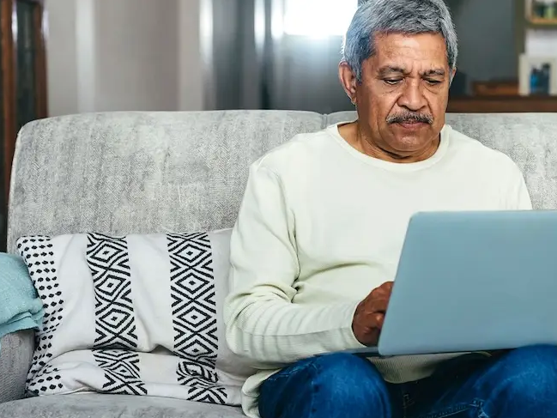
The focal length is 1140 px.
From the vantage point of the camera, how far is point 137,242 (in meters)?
2.06

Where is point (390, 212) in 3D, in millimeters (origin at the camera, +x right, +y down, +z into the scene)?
(181, 5, 1832)

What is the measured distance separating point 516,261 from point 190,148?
941 millimetres

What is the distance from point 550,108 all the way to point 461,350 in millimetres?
4032

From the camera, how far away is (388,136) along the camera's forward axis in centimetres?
185

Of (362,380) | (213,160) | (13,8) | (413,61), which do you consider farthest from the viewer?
(13,8)

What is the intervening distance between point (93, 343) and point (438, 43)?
78 cm

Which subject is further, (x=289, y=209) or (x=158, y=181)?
(x=158, y=181)

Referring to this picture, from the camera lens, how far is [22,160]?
7.41ft

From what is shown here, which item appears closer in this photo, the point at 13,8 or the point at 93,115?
the point at 93,115

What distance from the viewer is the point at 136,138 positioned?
2.25 m

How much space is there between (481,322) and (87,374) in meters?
0.75

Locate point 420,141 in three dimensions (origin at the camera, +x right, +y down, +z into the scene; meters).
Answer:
(0.23, -0.11, 1.85)

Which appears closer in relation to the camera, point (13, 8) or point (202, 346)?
point (202, 346)

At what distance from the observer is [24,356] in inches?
77.4

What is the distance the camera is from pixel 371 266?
5.94 feet

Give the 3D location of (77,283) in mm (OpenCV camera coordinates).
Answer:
(-348, 130, 2005)

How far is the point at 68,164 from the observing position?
2234mm

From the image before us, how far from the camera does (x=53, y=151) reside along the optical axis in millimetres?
2248

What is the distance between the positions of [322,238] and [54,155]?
0.67 meters

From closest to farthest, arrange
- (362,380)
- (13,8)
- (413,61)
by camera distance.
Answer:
(362,380) → (413,61) → (13,8)

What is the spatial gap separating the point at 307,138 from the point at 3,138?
261 centimetres

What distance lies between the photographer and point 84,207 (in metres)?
2.21
